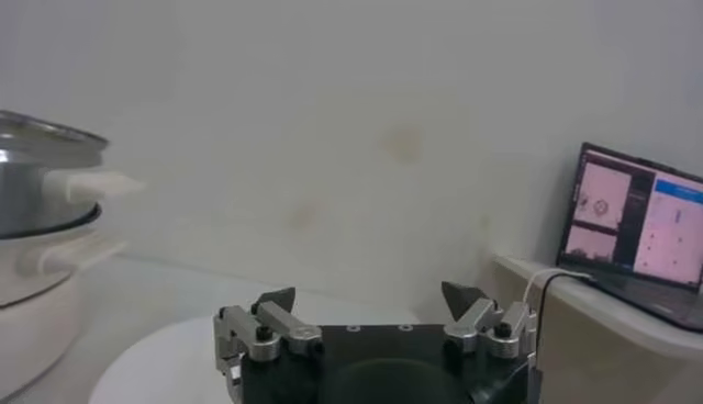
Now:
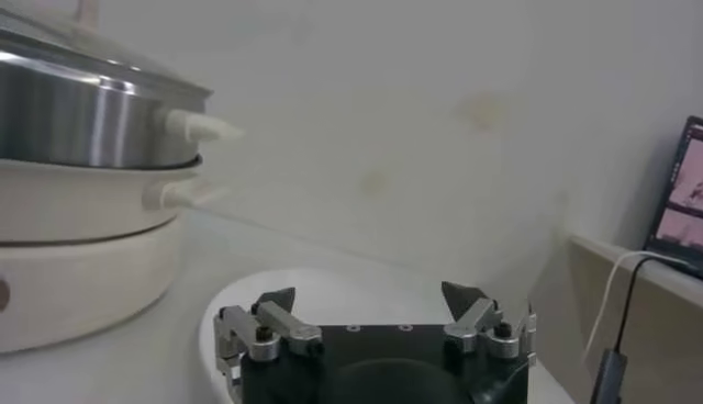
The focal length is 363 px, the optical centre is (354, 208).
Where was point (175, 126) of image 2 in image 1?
[53, 189]
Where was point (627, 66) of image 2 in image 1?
[529, 99]
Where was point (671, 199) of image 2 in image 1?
[575, 216]
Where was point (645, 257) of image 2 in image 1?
[554, 274]
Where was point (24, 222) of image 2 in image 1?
out of view
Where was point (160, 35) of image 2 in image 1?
[70, 73]
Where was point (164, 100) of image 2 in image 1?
[42, 162]
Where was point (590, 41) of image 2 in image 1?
[495, 77]
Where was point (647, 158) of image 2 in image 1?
[554, 180]
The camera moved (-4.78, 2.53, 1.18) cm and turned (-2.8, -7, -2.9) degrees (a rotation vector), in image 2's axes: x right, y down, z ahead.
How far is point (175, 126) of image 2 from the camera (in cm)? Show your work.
Same point in image 1: (53, 189)
Lens distortion: small
Without the rotation = (53, 189) rotated by (2.8, 7, 2.9) degrees = (122, 161)
Disparity in x = 122 − 175 = -53 px
Pixels from centre = 122 − 354 = -232 px
Depth = (focal length × move right − pixels from centre × move ahead) ÷ disparity = (363 × (-4.78) − (-232) × 1.18) ÷ (-53) = (-1735.14 − (-273.76)) ÷ (-53) = -1461.38 ÷ (-53) = 27.6 cm
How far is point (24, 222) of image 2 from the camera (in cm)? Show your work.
Same point in image 1: out of view, so can't triangulate
Depth by eye ≈ 23.3 cm
